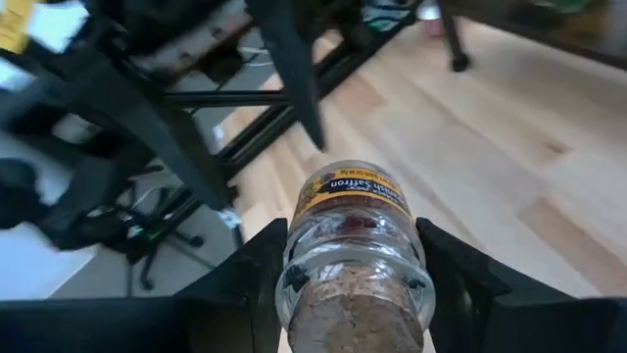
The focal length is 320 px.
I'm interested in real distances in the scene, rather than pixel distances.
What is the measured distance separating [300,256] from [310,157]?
0.458 metres

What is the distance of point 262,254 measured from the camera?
0.252 feet

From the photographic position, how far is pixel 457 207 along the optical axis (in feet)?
1.182

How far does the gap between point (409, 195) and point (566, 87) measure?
0.212m

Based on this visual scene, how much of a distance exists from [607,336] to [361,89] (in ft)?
1.739

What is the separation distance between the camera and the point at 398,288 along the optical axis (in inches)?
2.62

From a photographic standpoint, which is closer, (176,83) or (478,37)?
(176,83)

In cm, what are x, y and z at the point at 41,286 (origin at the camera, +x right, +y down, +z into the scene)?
(-210.6, 82.1, 238.4)

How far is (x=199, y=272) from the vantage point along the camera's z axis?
169.1 centimetres

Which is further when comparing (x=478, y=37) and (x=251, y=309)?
(x=478, y=37)

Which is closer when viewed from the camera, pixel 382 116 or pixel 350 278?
pixel 350 278

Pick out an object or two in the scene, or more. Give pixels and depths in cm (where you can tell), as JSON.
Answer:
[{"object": "glass shoulder", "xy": [293, 249]}, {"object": "cork stopper", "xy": [355, 314], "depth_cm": 6.3}]

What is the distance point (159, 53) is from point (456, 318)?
6.43 inches

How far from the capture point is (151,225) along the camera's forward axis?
2.190ft

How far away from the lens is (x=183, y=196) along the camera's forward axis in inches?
25.93

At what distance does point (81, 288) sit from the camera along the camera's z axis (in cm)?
230.4

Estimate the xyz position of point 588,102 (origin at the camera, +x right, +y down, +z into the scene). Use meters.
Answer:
(0.286, -0.081, 0.336)

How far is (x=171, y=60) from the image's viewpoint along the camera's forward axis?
0.155 m
